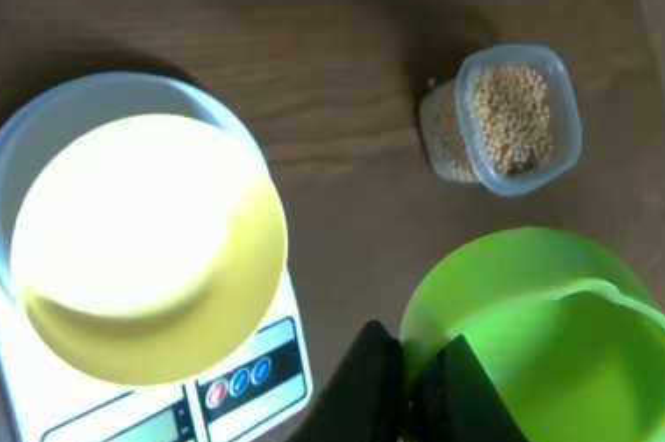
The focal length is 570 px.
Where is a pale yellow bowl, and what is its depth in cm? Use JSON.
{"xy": [150, 241], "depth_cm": 28.4}
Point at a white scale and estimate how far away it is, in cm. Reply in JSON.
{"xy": [90, 423], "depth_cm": 27.2}
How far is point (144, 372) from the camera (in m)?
0.24
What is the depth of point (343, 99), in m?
0.44
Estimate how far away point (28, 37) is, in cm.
29.7
